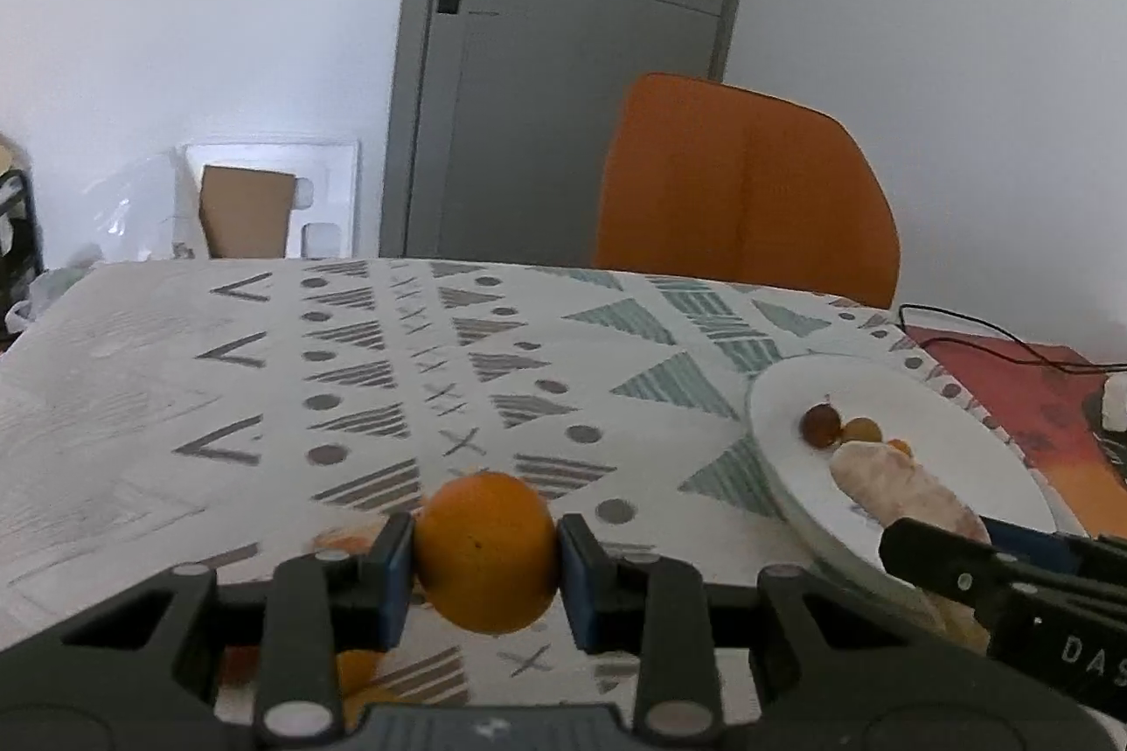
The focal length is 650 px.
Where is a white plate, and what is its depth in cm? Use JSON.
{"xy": [956, 448], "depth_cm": 33.6}
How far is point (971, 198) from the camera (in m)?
0.874
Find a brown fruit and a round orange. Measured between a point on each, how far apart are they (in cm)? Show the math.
Brown fruit: at (819, 427), depth ≈ 34.6 cm
Round orange: at (484, 534), depth ≈ 13.1 cm
Offset across the image ≈ 19.3 cm
Depth offset = 34.6 - 13.1 = 21.5 cm
Distance = √(offset across the image² + depth offset²) = √(19.3² + 21.5²) = 28.9 cm
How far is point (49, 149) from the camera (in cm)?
138.2
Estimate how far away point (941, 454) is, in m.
0.339
